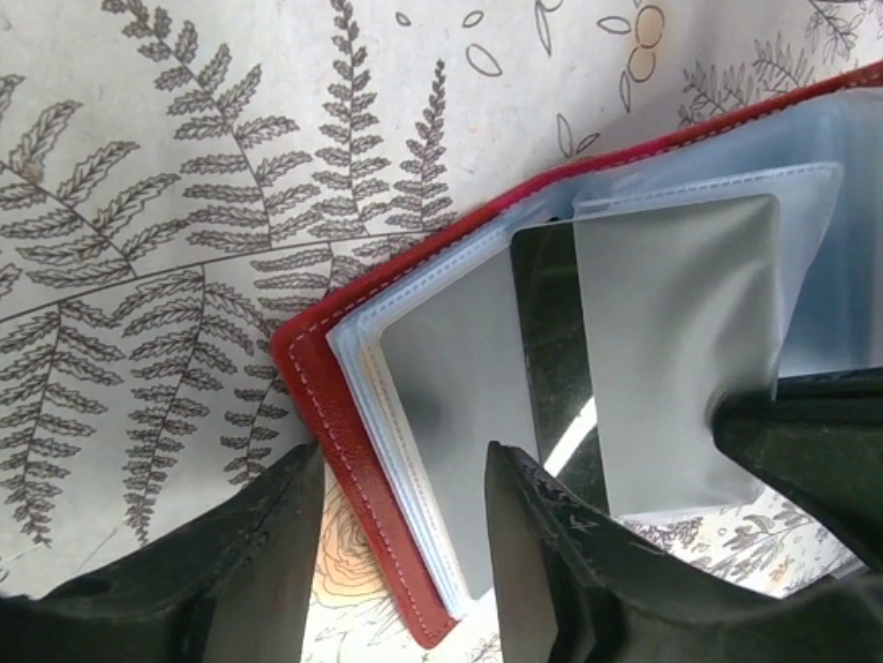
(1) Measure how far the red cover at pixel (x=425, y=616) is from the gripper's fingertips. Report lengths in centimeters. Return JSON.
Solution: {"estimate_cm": 5.5}
